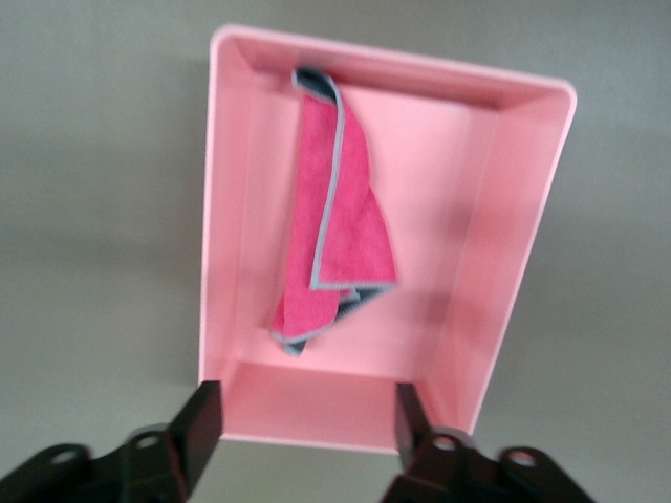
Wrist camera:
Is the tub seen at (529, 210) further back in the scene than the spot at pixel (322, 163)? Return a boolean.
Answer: false
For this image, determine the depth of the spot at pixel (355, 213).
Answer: 0.371 meters
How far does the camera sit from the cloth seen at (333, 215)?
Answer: 0.366 meters
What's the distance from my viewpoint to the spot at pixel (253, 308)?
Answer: 0.425 meters
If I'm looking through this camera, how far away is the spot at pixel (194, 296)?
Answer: 0.420 meters
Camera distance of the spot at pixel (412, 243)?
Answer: 0.410 meters
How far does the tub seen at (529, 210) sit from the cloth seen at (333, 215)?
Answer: 0.161 meters
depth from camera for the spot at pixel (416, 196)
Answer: 0.394 meters
